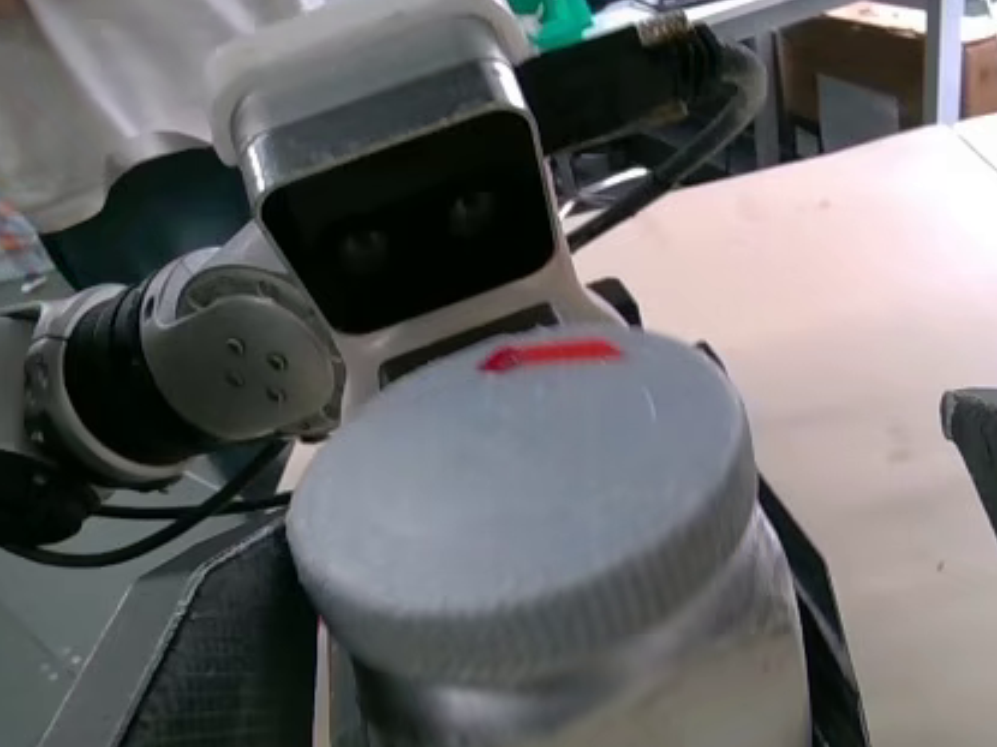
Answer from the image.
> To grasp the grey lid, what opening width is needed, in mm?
approx. 45 mm
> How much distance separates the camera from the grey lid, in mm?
approx. 87 mm
